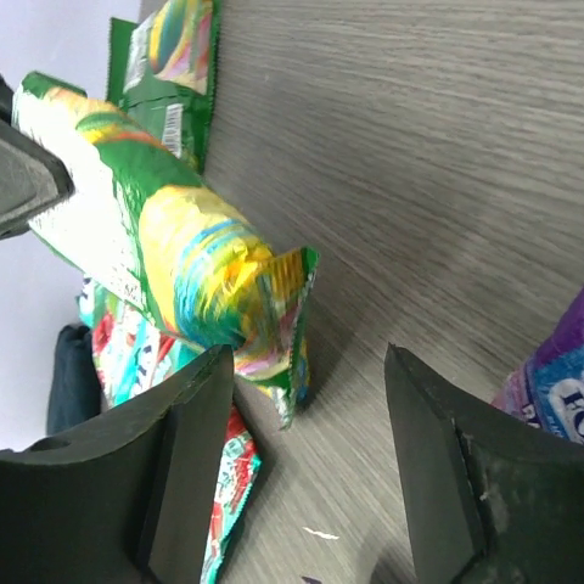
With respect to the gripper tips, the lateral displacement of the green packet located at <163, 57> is 0.098m left.
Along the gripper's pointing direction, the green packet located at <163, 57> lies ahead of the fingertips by 0.242m.
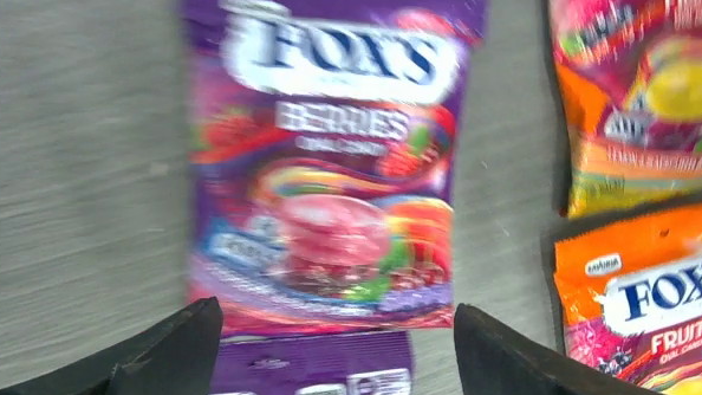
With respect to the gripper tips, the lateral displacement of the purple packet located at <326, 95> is 0.005m left.
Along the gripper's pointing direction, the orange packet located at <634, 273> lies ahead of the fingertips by 0.075m.
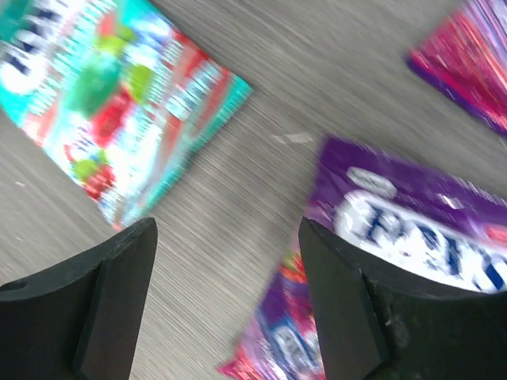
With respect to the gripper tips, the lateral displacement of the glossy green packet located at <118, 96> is 0.070m left.
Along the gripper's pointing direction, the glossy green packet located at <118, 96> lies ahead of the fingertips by 0.099m.
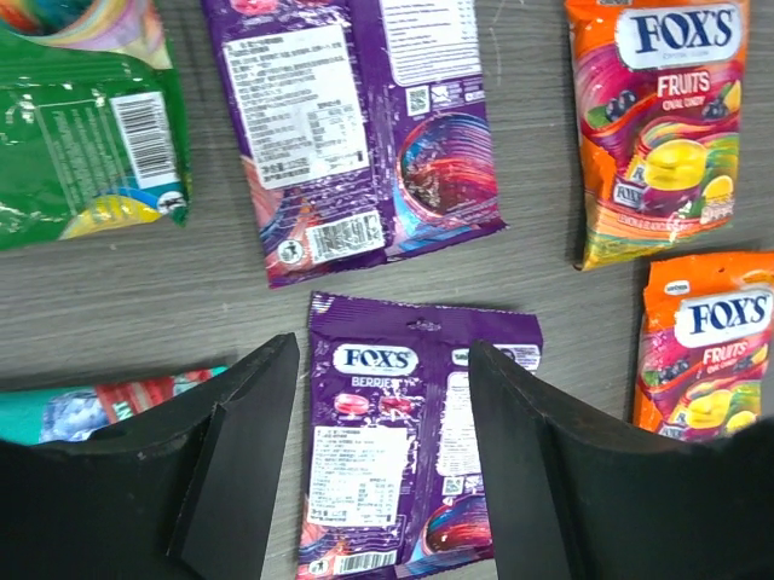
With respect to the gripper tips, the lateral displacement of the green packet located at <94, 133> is 0.109m left.
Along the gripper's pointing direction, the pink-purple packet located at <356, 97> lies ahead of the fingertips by 0.113m.
